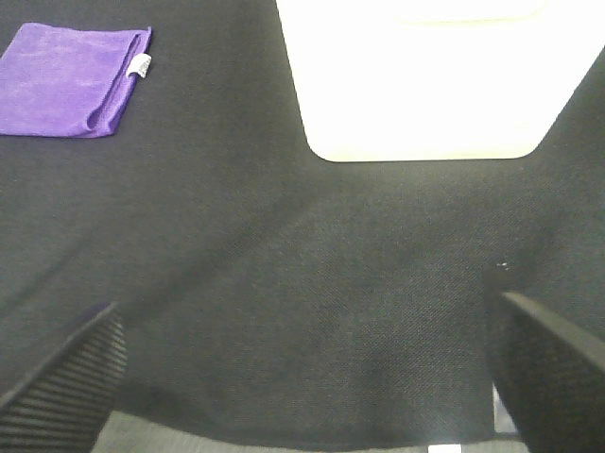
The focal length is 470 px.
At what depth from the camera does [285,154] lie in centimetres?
46.3

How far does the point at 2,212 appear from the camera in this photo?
0.454 meters

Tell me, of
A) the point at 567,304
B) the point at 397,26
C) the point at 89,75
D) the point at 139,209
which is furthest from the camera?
the point at 89,75

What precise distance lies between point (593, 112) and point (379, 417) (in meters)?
0.345

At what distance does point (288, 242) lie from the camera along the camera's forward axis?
1.358 ft

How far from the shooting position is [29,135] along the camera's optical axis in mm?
500

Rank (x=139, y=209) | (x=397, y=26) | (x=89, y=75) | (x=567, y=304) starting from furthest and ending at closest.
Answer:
1. (x=89, y=75)
2. (x=139, y=209)
3. (x=567, y=304)
4. (x=397, y=26)

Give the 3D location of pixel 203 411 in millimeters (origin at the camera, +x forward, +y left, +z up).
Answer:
(350, 73, -148)

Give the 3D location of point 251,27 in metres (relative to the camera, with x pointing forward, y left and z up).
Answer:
(0.566, 0.060, 0.218)

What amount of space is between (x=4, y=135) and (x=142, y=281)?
0.816 feet

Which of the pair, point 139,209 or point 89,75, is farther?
point 89,75

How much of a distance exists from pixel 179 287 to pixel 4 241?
0.581 feet

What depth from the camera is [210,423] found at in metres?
0.345

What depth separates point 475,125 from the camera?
0.384 metres

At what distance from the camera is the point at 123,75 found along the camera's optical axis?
20.99 inches

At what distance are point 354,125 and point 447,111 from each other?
0.074 m

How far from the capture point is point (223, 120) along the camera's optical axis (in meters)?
0.493

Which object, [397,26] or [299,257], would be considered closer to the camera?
[397,26]

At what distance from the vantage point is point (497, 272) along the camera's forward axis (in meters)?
0.382

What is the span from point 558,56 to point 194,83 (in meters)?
0.360

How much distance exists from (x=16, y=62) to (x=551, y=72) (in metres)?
0.557

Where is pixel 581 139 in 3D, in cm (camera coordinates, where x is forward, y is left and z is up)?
(43.8, -25.6, 6.5)

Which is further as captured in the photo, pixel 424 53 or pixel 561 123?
pixel 561 123
